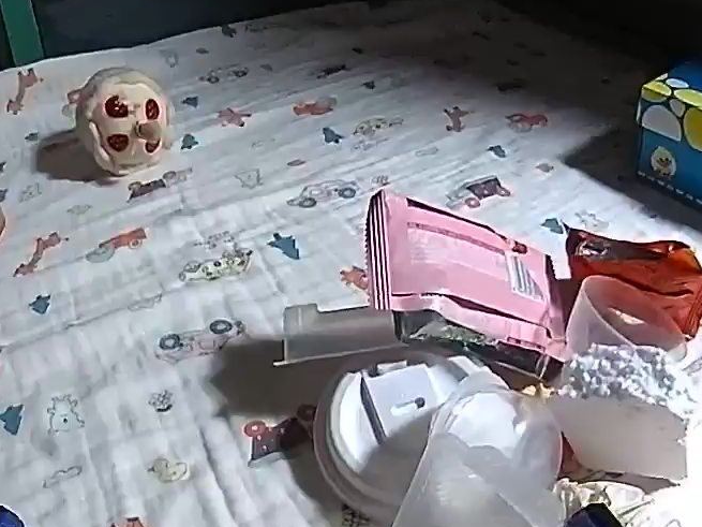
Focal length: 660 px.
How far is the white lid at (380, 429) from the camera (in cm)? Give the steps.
Physical size ≈ 7.8 cm
Endpoints: (333, 488), (439, 357)
Apparent size = √((439 - 333)² + (488 - 357)²) = 169 px
Depth = focal length × physical size / apparent size = 660 × 7.8 / 169 = 30.5 cm
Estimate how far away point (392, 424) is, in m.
0.293
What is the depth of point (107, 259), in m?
0.449
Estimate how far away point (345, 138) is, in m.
0.556
